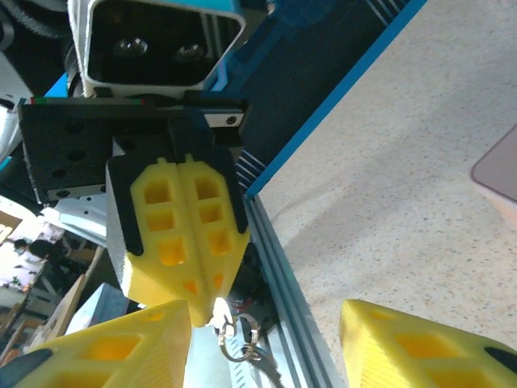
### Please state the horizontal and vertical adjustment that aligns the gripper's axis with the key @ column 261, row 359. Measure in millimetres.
Relative to where the gripper currently aims, the key @ column 261, row 359 lies 0 mm to the left and 339 mm down.

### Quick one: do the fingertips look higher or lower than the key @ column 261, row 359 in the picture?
The fingertips are higher in the picture.

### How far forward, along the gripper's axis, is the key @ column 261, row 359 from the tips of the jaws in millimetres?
Projected onto the approach axis, the distance from the fingertips to the key @ column 261, row 359 comes to 236 mm.

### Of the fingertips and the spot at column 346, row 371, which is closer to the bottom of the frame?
The spot at column 346, row 371 is closer to the bottom edge than the fingertips.

